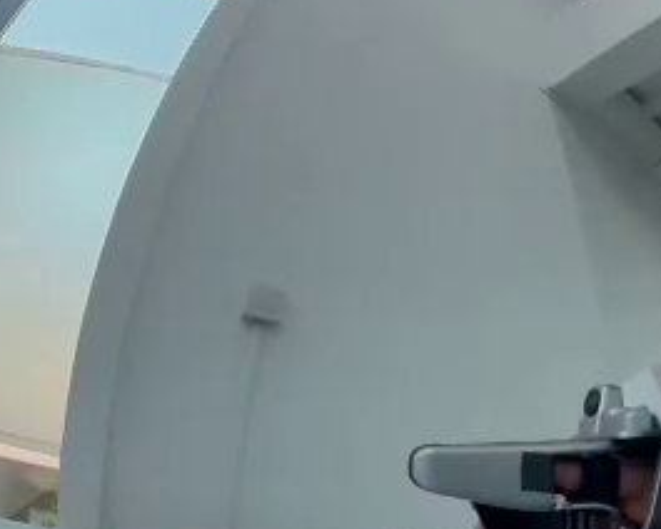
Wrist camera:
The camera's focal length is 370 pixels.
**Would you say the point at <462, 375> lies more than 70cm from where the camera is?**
Yes.

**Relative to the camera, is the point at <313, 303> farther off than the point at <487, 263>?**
No.

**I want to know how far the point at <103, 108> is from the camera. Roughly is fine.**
The depth is 122cm.

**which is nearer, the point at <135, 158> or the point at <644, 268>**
It looks like the point at <135, 158> is nearer.

